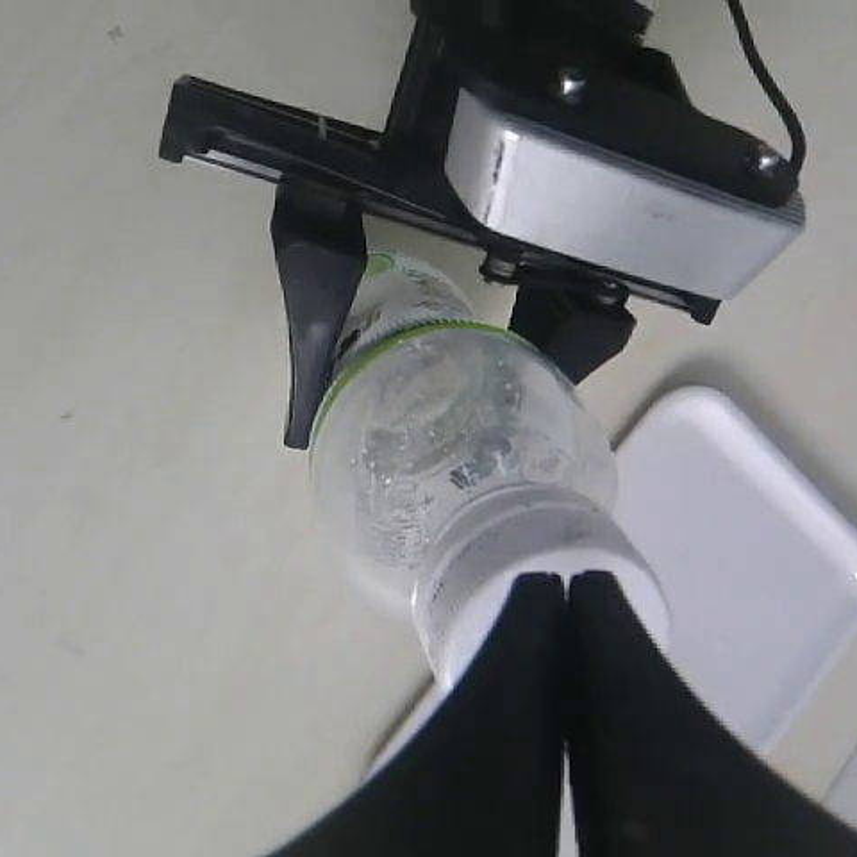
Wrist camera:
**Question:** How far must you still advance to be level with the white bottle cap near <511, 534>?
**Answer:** 24 millimetres

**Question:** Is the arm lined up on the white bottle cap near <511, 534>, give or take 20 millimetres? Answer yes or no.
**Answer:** Yes

